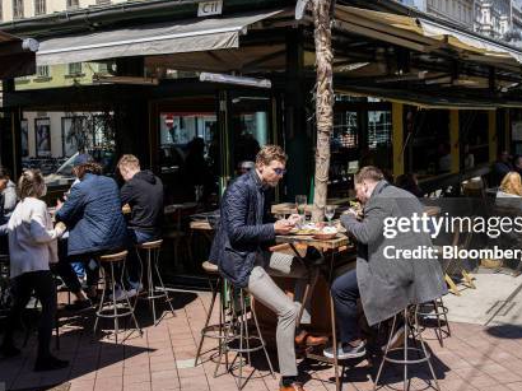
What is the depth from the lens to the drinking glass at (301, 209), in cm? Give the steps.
Edge pixels: (300, 194), (303, 221)
Physical span across the line of sight ≈ 24.8 cm
Span in pixels = √((303 − 300)² + (221 − 194)²) = 27 px
Focal length ≈ 660 px
Depth = focal length × physical span / span in pixels = 660 × 24.8 / 27 = 606.2 cm
